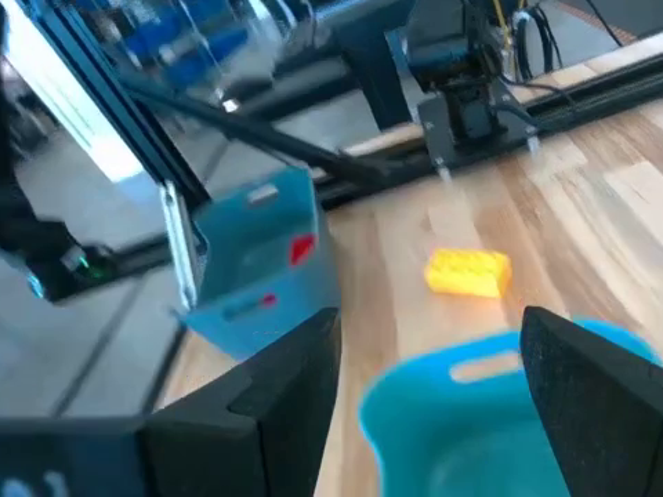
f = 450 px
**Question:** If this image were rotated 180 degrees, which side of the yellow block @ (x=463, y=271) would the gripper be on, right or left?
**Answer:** Right

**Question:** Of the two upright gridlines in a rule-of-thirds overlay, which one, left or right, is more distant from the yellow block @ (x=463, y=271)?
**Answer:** Left

